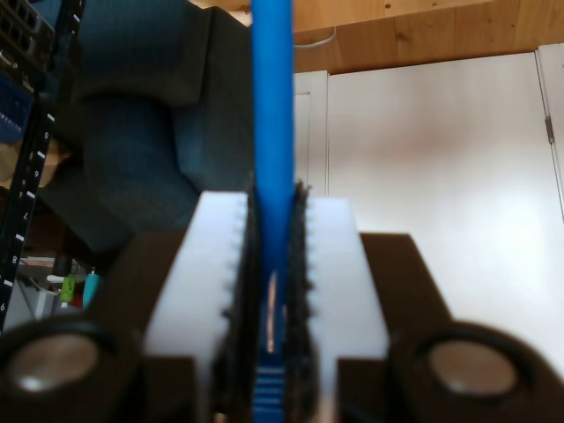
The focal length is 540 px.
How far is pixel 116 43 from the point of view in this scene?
1254 mm

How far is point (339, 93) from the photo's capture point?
215.1cm

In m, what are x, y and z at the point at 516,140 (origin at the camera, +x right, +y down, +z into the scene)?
(0.783, -0.237, 1.854)

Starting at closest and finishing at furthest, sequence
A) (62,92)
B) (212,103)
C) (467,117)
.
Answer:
(62,92), (212,103), (467,117)

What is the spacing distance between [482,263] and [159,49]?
118.5cm

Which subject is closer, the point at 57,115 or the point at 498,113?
the point at 57,115

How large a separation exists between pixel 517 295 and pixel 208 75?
114.2 centimetres

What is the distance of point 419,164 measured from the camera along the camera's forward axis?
6.368 ft

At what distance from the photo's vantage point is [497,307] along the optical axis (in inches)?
66.27

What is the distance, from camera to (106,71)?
1232 mm

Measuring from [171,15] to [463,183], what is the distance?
3.682ft

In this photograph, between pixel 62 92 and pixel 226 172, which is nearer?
pixel 62 92

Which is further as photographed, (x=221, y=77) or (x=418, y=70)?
(x=418, y=70)

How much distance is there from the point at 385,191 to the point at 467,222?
30.2 cm

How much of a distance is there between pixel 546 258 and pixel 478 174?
0.356m

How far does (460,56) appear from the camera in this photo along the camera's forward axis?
6.579 ft

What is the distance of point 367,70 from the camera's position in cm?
213.2

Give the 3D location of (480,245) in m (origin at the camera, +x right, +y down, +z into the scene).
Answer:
(0.630, 0.117, 1.768)

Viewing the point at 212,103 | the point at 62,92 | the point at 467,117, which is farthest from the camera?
the point at 467,117

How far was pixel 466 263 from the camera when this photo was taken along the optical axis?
1760mm

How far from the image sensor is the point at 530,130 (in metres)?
1.850

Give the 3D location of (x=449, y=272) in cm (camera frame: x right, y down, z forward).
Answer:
(52.8, 20.6, 176.4)

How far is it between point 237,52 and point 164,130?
468 millimetres
